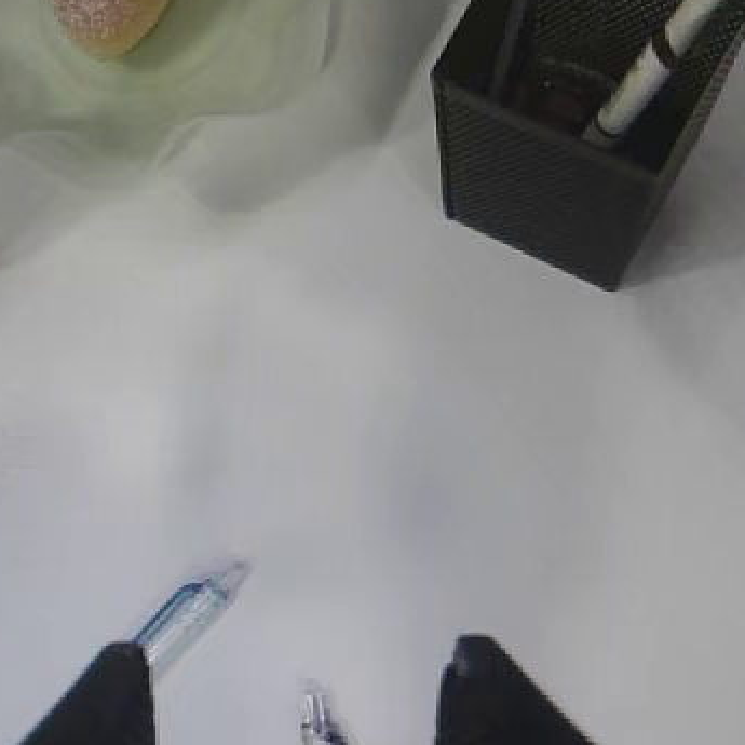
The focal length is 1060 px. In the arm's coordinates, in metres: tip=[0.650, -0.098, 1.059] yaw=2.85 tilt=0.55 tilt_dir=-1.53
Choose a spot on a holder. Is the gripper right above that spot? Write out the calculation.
Holder: pixel (566, 201)
Going straight down, the gripper lands at: (422, 578)
Error right in the image ≈ 0.050 m
Error up in the image ≈ 0.121 m
Image right, in the arm's axes = (cos(yaw), sin(yaw)) = (cos(2.85), sin(2.85)) = (-0.958, 0.287)
Image up, in the arm's axes = (-sin(yaw), cos(yaw)) = (-0.287, -0.958)
Move = error right · image right + error up · image up = 0.050 · (-0.958, 0.287) + 0.121 · (-0.287, -0.958) = (-0.083, -0.102) m
New position = tip + move = (0.650, -0.098) + (-0.083, -0.102) = (0.567, -0.200) m
Length of the move = √((-0.083)² + (-0.102)²) = 0.132 m
Lined up (within 0.02 m)? 0.132 ≥ 0.02, so no
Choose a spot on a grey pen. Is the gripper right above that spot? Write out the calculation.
Grey pen: pixel (322, 737)
Going straight down, the gripper lands at: (422, 578)
Error right in the image ≈ -0.036 m
Error up in the image ≈ -0.056 m
Image right, in the arm's axes = (cos(yaw), sin(yaw)) = (cos(2.85), sin(2.85)) = (-0.958, 0.287)
Image up, in the arm's axes = (-sin(yaw), cos(yaw)) = (-0.287, -0.958)
Move = error right · image right + error up · image up = -0.036 · (-0.958, 0.287) + (-0.056) · (-0.287, -0.958) = (0.051, 0.043) m
New position = tip + move = (0.650, -0.098) + (0.051, 0.043) = (0.701, -0.055) m
Length of the move = √(0.051² + 0.043²) = 0.067 m
Lined up (within 0.02 m)? 0.067 ≥ 0.02, so no
